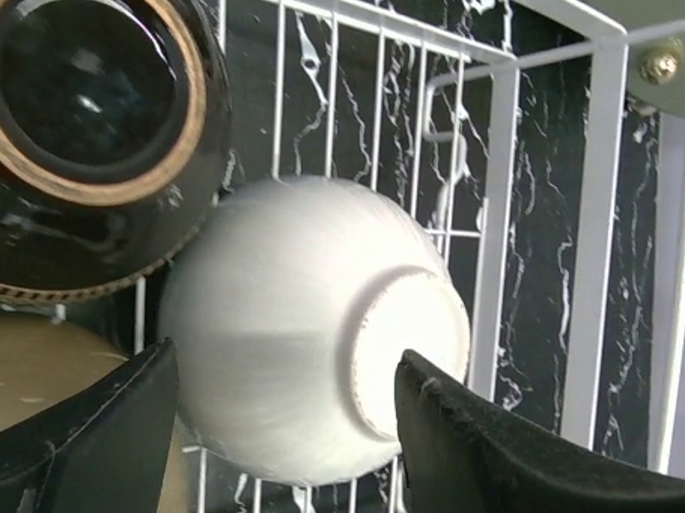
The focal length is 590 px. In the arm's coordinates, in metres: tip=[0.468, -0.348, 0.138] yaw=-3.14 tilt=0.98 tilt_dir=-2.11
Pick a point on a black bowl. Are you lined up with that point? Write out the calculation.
Black bowl: at (24, 100)
Spot straight below the gripper: (202, 336)
Offset right in the picture ≈ -0.057 m
Offset up in the picture ≈ 0.058 m
Picture right, in the arm's axes = (cos(yaw), sin(yaw)) = (cos(-3.14), sin(-3.14)) = (-1.000, -0.002)
Picture up, in the arm's axes = (-sin(yaw), cos(yaw)) = (0.002, -1.000)
Move = offset right * picture right + offset up * picture up = -0.057 * (-1.000, -0.002) + 0.058 * (0.002, -1.000) = (0.057, -0.058) m
Goal = tip + move = (0.468, -0.348) + (0.057, -0.058) = (0.525, -0.406) m
Length of the move = sqrt(0.057^2 + (-0.058)^2) = 0.081 m
Lined up (within 0.02 m)? 0.081 >= 0.02, so no
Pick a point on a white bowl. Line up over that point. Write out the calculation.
White bowl: at (309, 280)
Spot straight below the gripper: (202, 336)
Offset right in the picture ≈ 0.023 m
Offset up in the picture ≈ 0.017 m
Picture right, in the arm's axes = (cos(yaw), sin(yaw)) = (cos(-3.14), sin(-3.14)) = (-1.000, -0.002)
Picture up, in the arm's axes = (-sin(yaw), cos(yaw)) = (0.002, -1.000)
Move = offset right * picture right + offset up * picture up = 0.023 * (-1.000, -0.002) + 0.017 * (0.002, -1.000) = (-0.023, -0.017) m
Goal = tip + move = (0.468, -0.348) + (-0.023, -0.017) = (0.445, -0.365) m
Length of the move = sqrt((-0.023)^2 + (-0.017)^2) = 0.029 m
Lined up before moving (within 0.02 m)? 0.029 >= 0.02, so no
